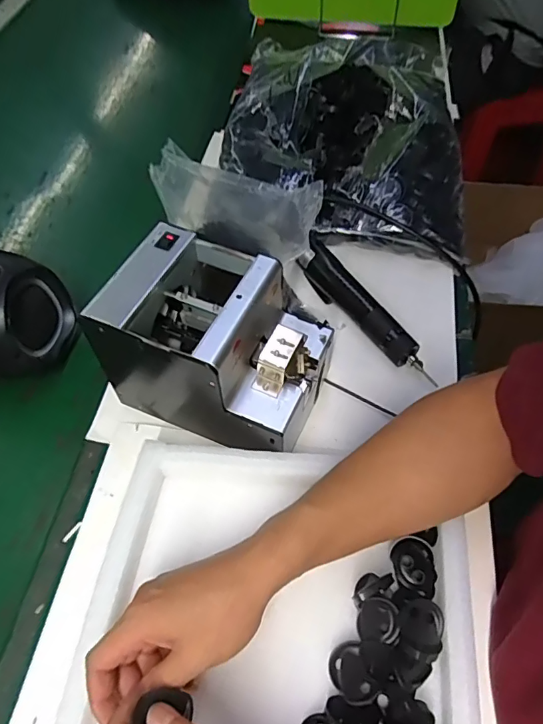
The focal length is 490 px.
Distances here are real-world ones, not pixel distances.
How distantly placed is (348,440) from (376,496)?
5.58 inches

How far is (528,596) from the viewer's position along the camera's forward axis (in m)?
0.328

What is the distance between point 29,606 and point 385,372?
1.311ft

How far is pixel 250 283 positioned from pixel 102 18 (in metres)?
0.982

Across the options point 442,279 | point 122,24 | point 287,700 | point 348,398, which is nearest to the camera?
point 287,700

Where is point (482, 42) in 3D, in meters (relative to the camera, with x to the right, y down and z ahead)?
(0.540, -0.814, 1.255)

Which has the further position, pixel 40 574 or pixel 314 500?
pixel 40 574

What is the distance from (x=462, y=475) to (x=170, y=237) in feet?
1.045

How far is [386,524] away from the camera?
14.01 inches

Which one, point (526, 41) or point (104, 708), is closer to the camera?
point (104, 708)

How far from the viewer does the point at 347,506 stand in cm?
34.1

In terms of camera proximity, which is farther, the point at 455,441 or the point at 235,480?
the point at 235,480

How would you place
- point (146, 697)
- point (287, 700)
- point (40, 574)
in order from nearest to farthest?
1. point (146, 697)
2. point (287, 700)
3. point (40, 574)

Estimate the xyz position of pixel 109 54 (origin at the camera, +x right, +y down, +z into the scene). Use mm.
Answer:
(-328, -625, 1045)

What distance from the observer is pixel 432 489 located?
36.0cm

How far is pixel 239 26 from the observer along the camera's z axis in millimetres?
1151

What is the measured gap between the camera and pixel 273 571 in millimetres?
319

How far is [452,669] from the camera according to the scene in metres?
0.328

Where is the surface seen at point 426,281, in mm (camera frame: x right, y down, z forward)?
(195, -100, 603)

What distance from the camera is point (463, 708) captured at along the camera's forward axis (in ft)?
1.026

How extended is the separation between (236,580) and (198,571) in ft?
0.097

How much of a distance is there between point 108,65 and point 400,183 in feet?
2.480

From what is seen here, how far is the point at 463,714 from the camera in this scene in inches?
12.23
